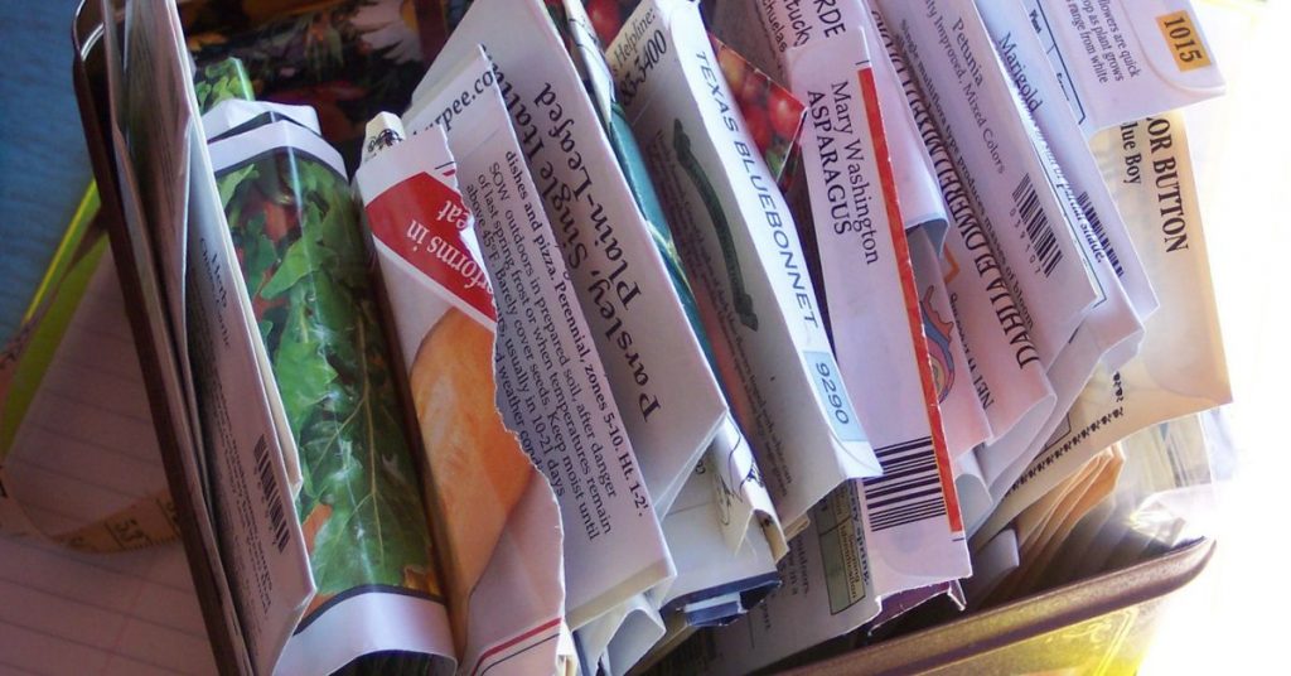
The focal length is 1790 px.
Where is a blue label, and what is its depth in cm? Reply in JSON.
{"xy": [835, 396], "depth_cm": 27.4}
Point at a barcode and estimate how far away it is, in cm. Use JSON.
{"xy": [271, 496], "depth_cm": 25.0}
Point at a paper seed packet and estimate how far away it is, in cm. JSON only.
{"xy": [545, 347], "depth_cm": 27.1}
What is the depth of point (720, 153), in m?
0.283
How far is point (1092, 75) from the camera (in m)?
0.312
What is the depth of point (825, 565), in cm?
30.1
